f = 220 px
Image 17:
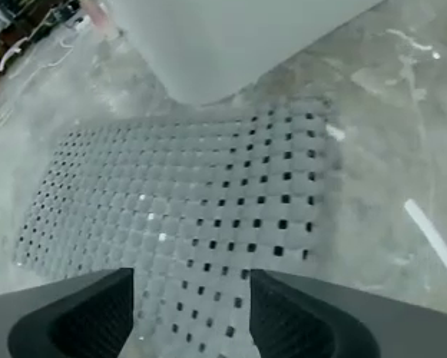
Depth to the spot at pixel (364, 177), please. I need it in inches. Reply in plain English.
The spot at pixel (364, 177) sits 10.2 in from the camera.
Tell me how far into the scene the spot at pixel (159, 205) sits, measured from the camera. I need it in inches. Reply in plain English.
Along the camera's viewing axis, the spot at pixel (159, 205) is 12.6 in out.
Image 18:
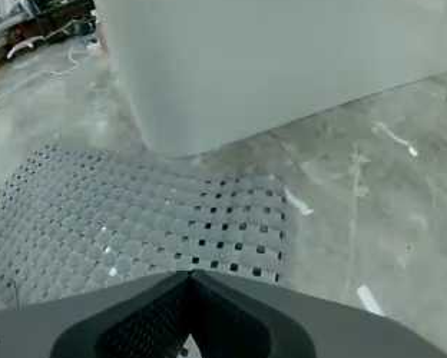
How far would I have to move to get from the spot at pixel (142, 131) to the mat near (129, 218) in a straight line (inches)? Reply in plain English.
Straight-line distance, the spot at pixel (142, 131) to the mat near (129, 218): 7.0 in.
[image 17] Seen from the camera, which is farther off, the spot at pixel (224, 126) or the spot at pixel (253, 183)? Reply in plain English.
Between the spot at pixel (224, 126) and the spot at pixel (253, 183), the more distant from the lens is the spot at pixel (224, 126).
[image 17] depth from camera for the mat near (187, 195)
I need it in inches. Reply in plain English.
The z-distance from the camera to the mat near (187, 195) is 12.4 in.
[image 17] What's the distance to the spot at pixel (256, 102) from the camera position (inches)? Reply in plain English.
The range from the camera to the spot at pixel (256, 102) is 13.9 in.
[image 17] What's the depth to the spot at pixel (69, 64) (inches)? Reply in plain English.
From where the picture was taken, the spot at pixel (69, 64) is about 28.5 in away.
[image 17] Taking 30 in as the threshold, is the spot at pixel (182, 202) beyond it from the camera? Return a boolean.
False
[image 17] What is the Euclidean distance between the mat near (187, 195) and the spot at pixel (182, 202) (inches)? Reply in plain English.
Taking depth into account, the mat near (187, 195) and the spot at pixel (182, 202) are 0.5 in apart.
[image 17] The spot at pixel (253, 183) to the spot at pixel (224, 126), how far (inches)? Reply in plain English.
The vector from the spot at pixel (253, 183) to the spot at pixel (224, 126) has a length of 4.5 in.
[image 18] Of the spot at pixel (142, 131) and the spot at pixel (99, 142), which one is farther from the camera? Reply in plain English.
Of the spot at pixel (99, 142) and the spot at pixel (142, 131), the one farther from the camera is the spot at pixel (99, 142).
